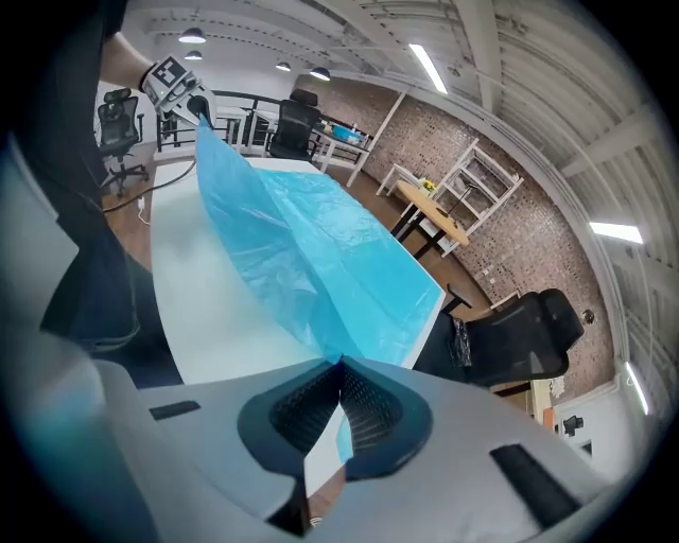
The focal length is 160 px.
How far off is pixel (404, 242) from whoever took this picture?
A) 7.40 metres B) 1.35 metres C) 2.39 metres D) 4.20 metres
C)
What depth would a depth sensor at the camera report for pixel (206, 351)?
A) 0.15 metres B) 0.24 metres
A)
dist pixel (404, 242) to pixel (394, 212)?
A) 1.86 metres B) 0.96 metres
B)
Need depth of pixel (293, 335) from the camera.
A) 0.43 metres B) 0.21 metres
B)
What's the distance from my viewpoint to pixel (460, 206)?
A) 2.71 metres B) 4.95 metres
A)
In this picture, how far from the camera is pixel (343, 180)?
A) 9.33 metres B) 5.21 metres C) 2.91 metres
C)
Let me check the distance from pixel (343, 180) to pixel (480, 303).
A) 3.63 metres B) 1.71 metres C) 0.81 metres
A)
